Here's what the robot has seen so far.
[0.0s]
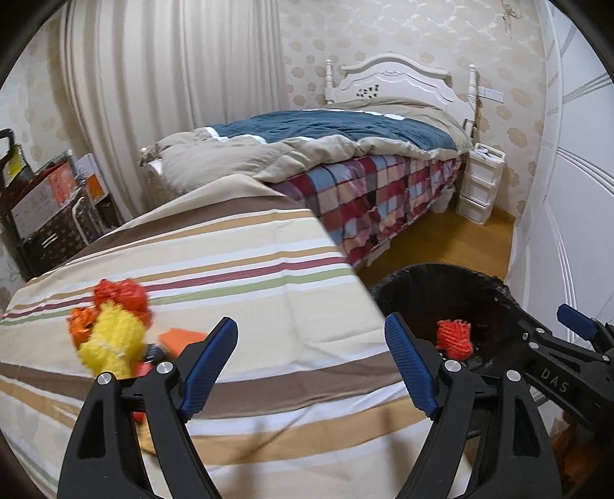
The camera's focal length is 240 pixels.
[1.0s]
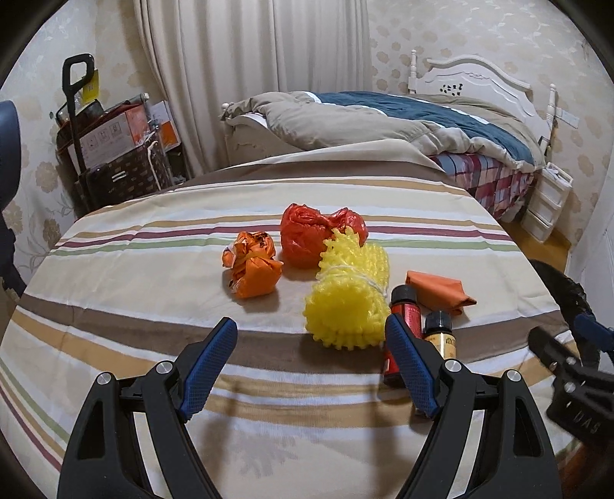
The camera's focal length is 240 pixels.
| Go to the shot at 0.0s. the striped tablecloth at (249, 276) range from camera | 24.1 cm |
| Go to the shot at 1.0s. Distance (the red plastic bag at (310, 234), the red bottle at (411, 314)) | 9.6 cm |
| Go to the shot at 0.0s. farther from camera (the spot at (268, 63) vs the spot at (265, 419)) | the spot at (268, 63) |
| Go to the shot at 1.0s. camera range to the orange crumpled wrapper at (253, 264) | 16.3 cm |
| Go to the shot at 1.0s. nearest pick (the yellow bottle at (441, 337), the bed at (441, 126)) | the yellow bottle |
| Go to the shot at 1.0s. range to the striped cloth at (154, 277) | 20.0 cm |
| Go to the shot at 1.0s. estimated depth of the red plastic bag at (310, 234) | 18.3 cm |
